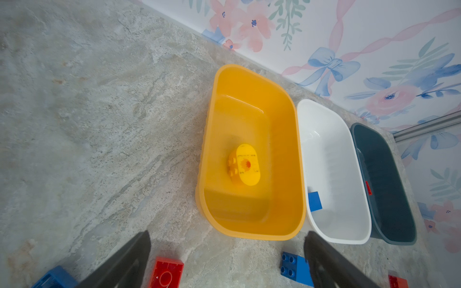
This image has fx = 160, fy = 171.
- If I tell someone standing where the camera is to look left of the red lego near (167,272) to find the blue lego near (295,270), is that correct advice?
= no
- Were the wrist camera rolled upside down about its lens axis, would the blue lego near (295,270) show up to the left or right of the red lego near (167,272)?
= left
